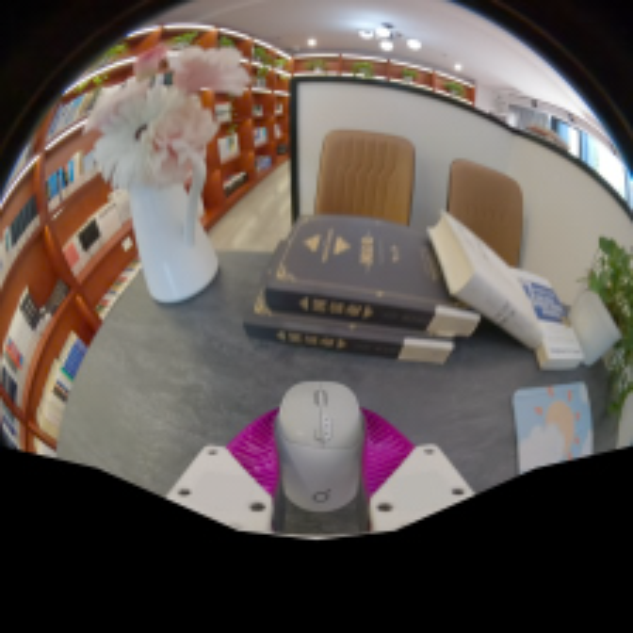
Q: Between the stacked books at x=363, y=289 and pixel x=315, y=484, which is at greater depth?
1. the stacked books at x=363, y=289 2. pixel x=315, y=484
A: 1. the stacked books at x=363, y=289
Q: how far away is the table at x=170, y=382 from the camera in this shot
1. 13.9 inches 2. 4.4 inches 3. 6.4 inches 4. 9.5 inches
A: 4. 9.5 inches
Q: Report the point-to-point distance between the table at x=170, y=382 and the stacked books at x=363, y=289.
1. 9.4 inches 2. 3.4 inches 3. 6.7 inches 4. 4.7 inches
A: 1. 9.4 inches
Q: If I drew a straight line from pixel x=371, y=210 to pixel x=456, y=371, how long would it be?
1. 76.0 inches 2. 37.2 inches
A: 2. 37.2 inches
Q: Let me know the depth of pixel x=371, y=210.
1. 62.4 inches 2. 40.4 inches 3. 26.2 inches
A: 2. 40.4 inches
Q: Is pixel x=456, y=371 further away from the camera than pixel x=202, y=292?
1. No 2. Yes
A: 1. No
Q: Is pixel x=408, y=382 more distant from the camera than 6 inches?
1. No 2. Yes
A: 2. Yes
